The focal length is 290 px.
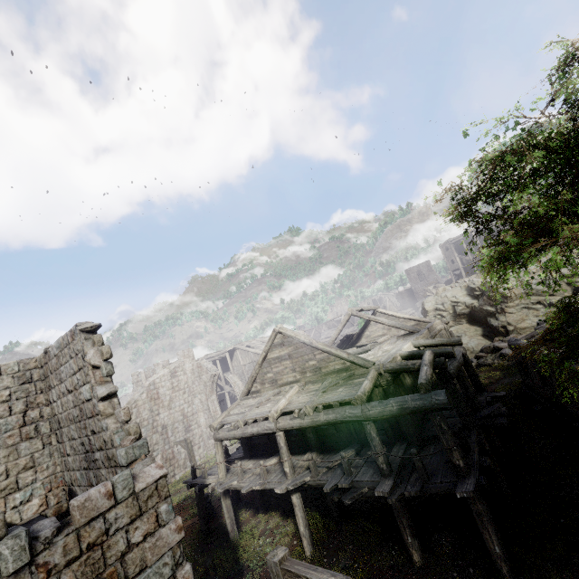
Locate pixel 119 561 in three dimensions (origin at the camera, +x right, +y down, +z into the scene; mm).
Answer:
(-3005, 4816, 5129)

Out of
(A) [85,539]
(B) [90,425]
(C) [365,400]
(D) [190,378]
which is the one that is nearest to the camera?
(A) [85,539]

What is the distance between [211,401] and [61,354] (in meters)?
24.5

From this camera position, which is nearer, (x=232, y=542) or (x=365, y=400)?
(x=365, y=400)

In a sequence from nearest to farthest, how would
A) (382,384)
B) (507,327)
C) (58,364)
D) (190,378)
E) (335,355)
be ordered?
(58,364) < (382,384) < (335,355) < (507,327) < (190,378)

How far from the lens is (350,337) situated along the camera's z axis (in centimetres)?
2688

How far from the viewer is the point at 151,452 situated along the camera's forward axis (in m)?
26.3

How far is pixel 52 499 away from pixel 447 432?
39.5ft

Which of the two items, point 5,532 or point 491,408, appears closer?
point 5,532

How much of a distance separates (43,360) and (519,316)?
32.0 meters

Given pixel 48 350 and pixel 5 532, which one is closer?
pixel 5 532

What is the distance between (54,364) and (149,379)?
73.3 feet

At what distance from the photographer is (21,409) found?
8.91 meters

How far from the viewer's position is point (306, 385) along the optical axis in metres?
14.3

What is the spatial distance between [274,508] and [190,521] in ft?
21.0

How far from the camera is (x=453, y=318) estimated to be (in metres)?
31.4

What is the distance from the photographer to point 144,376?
37.0m

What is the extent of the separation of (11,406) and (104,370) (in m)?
4.17

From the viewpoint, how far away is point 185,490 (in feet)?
75.8

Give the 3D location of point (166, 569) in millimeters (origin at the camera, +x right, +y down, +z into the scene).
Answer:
(-2344, 5354, 5535)

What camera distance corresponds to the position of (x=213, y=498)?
66.3ft

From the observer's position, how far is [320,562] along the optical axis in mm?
10844

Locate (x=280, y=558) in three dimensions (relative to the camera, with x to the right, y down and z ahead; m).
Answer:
(-0.15, 4.33, 4.65)
